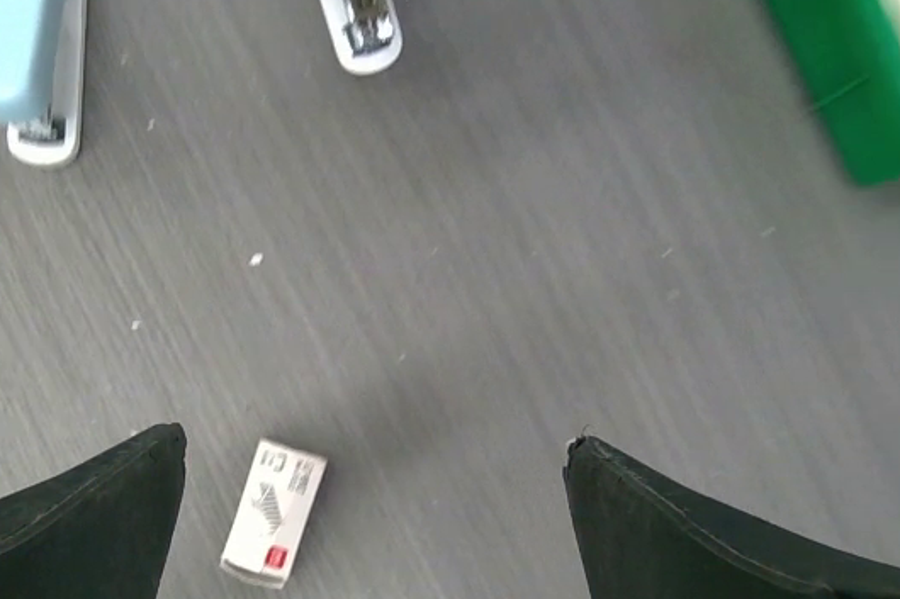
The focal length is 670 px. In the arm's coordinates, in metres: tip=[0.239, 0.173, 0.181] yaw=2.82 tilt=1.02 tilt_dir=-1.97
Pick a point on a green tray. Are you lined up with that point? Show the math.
Green tray: pixel (855, 67)
Spot straight below the gripper: (330, 454)
Gap right in the image: about 0.239 m
Gap up in the image: about 0.184 m
Image right, in the arm's axes = (cos(yaw), sin(yaw)) = (cos(2.82), sin(2.82)) = (-0.949, 0.316)
Image up, in the arm's axes = (-sin(yaw), cos(yaw)) = (-0.316, -0.949)
Move = gap right * image right + gap up * image up = 0.239 * (-0.949, 0.316) + 0.184 * (-0.316, -0.949) = (-0.285, -0.099) m
Goal = tip + move = (0.239, 0.173) + (-0.285, -0.099) = (-0.046, 0.074) m
Distance to move = sqrt((-0.285)^2 + (-0.099)^2) = 0.302 m
Lined up (within 0.02 m)? 0.302 >= 0.02, so no
